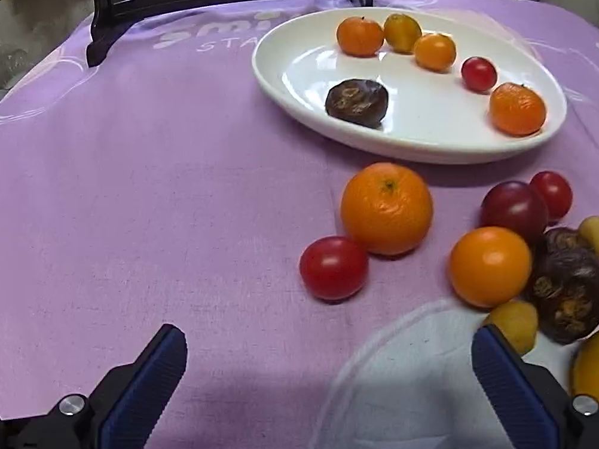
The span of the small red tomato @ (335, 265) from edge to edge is 1.2 inches.
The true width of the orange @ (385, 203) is 1.7 inches.
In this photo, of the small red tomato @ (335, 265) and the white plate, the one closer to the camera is the small red tomato.
